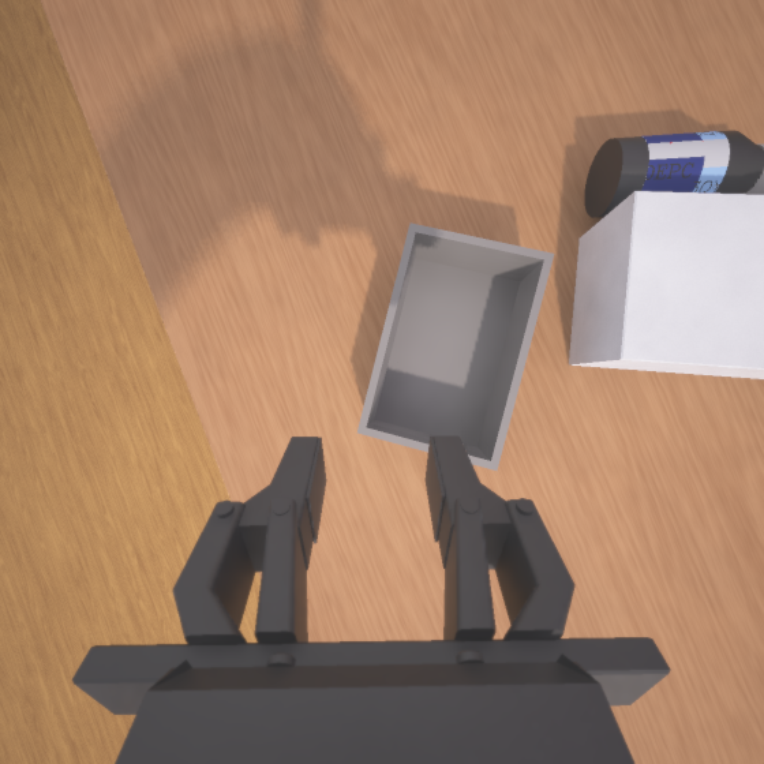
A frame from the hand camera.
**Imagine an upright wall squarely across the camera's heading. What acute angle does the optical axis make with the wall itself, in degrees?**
Roughly 5°

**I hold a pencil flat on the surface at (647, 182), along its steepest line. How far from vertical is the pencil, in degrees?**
Roughly 54°

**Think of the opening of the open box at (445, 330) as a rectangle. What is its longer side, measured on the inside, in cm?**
Roughly 12.7 cm

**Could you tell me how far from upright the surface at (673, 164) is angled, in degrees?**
Roughly 76°

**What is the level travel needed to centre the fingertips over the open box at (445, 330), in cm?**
Roughly 6.4 cm

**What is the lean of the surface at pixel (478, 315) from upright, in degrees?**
Roughly 90°

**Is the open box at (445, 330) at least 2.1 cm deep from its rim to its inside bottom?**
Yes

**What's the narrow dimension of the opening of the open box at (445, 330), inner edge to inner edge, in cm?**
Roughly 8.0 cm

